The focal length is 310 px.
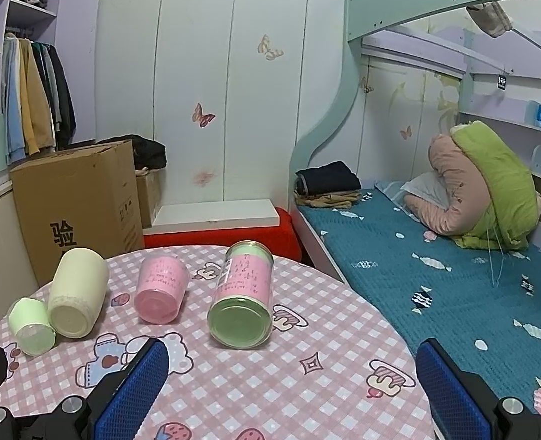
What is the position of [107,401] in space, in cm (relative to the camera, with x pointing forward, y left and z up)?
(6.7, 4.7, -4.9)

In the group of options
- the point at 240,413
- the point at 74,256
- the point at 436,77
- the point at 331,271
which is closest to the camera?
the point at 240,413

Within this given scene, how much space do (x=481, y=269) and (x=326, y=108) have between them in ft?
3.91

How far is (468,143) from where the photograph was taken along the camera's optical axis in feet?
4.14

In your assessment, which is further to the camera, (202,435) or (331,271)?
(331,271)

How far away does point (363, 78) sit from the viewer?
1639 millimetres

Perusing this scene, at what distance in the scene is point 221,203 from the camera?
176.2 centimetres

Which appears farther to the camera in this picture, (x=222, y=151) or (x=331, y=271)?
(x=222, y=151)

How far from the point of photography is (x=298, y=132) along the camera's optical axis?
5.652ft

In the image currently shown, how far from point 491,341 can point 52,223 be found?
1.50 meters

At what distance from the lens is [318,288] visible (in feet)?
1.40

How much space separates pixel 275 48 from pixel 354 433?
5.693ft

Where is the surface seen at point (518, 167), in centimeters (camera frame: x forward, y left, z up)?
(112.3, -117.5, 29.6)

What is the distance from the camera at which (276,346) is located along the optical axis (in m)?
0.32

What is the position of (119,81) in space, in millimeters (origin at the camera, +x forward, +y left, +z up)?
(1440, 830, 779)

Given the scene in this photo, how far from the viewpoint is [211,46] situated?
147.0 cm

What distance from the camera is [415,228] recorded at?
1.39m

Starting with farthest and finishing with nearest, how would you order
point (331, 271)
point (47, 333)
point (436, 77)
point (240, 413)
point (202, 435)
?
point (436, 77), point (331, 271), point (47, 333), point (240, 413), point (202, 435)

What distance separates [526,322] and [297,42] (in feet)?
5.54

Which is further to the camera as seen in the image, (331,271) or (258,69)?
(258,69)

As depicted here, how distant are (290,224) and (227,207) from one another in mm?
357

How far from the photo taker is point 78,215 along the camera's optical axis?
96.3 centimetres

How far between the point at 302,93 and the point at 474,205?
1076mm
